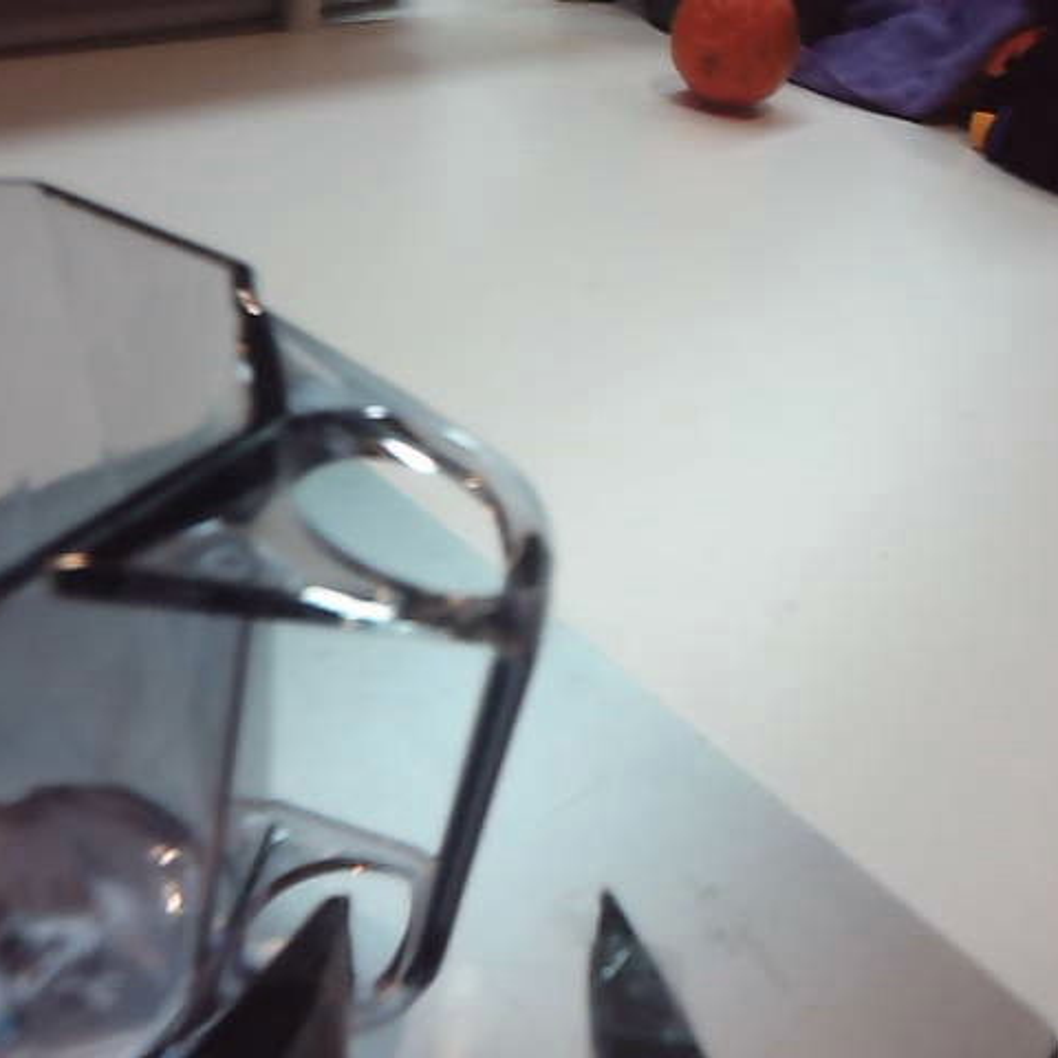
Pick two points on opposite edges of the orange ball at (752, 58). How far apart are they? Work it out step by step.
True size ≈ 7.5 cm
Endpoints: (671, 58), (796, 58)
Apparent size = 796 − 671 = 125 px
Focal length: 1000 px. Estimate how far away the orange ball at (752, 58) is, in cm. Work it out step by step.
Depth = focal length × true size / apparent size = 1000 × 7.5 / 125 = 60.0 cm
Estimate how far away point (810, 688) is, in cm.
24.7
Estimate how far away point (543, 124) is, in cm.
55.3
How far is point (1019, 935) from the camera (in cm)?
20.2
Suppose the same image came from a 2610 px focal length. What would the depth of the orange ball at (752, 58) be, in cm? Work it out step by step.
Depth = focal length × true size / apparent size = 2610 × 7.5 / 125 = 156.6 cm
